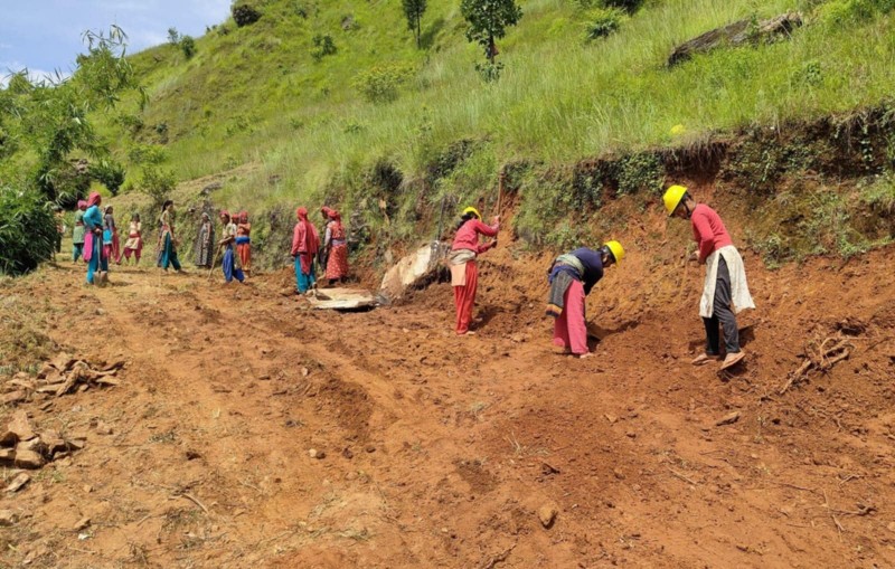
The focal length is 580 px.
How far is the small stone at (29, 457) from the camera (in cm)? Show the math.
Edge pixels: (14, 457), (45, 461)
True size: about 21.4 cm
Size in the image = sqrt((45 - 14)^2 + (461 - 457)^2) = 31 px
Depth = focal length * true size / size in the image = 580 * 21.4 / 31 = 400.4 cm
